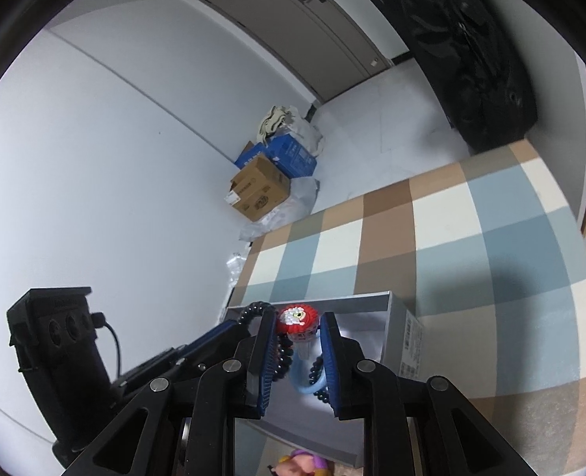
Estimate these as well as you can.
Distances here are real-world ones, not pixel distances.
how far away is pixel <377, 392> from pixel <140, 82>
162.0 centimetres
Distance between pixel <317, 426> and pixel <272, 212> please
108.4 centimetres
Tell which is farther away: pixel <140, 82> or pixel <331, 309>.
pixel <140, 82>
